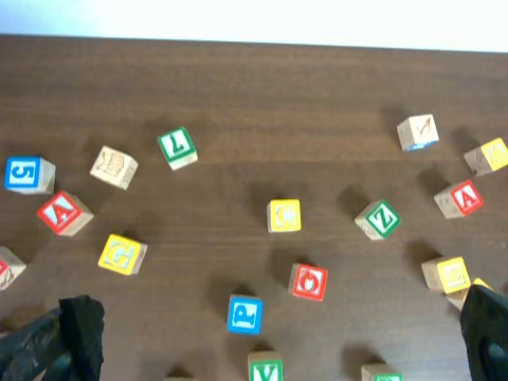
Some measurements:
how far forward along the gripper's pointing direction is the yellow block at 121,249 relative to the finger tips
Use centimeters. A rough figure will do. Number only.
20
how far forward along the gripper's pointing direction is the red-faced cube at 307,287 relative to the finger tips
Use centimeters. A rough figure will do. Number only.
19
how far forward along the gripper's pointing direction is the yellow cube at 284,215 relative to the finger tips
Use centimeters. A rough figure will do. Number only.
23
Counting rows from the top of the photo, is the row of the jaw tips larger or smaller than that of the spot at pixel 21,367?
smaller
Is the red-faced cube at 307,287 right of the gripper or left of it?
right
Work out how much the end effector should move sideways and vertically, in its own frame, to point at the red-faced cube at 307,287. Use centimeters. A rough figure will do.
right by 4; down by 16
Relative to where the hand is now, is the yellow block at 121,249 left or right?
left
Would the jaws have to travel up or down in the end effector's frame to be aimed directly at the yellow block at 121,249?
down
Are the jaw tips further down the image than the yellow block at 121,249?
yes
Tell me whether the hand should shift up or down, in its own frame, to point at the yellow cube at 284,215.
down
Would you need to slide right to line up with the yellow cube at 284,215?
yes
